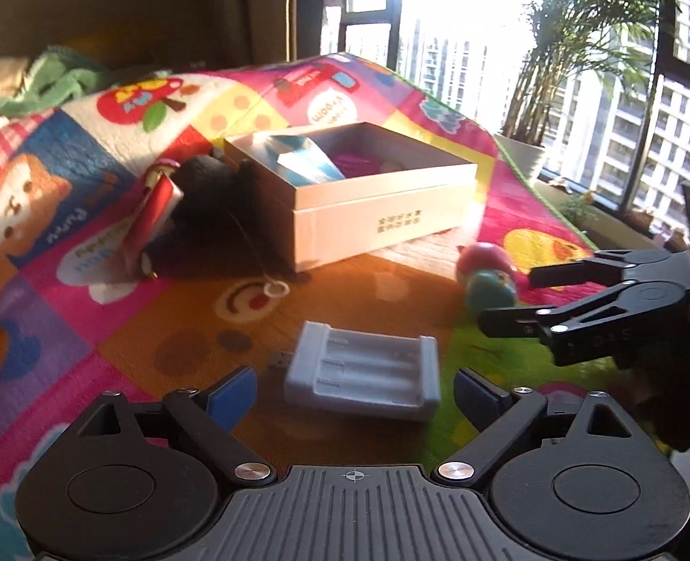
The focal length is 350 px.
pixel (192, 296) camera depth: 23 cm.
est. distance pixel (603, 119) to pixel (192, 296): 222 cm.
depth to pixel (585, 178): 169 cm.
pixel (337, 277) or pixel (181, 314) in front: Pixel (181, 314).
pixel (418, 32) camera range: 222 cm.
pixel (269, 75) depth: 45 cm.
